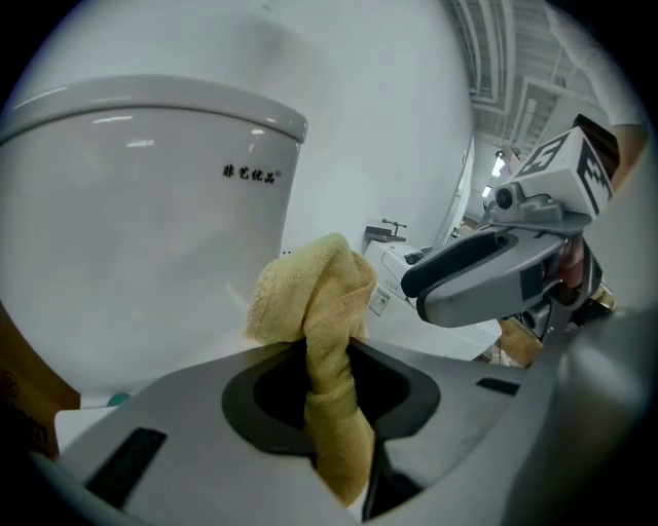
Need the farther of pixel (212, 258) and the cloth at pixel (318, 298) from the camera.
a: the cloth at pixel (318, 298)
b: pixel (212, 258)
b
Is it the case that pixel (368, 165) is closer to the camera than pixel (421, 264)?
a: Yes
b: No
b
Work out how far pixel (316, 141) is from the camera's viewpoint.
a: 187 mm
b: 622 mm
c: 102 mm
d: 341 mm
d
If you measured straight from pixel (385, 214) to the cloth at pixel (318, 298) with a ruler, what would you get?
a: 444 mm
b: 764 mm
b
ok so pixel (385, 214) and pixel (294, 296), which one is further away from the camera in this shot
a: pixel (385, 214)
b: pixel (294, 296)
a
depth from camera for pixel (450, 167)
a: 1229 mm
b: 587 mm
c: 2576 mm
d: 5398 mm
a
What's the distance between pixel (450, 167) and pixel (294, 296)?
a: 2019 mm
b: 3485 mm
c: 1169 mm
a
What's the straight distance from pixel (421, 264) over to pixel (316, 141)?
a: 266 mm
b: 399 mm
b
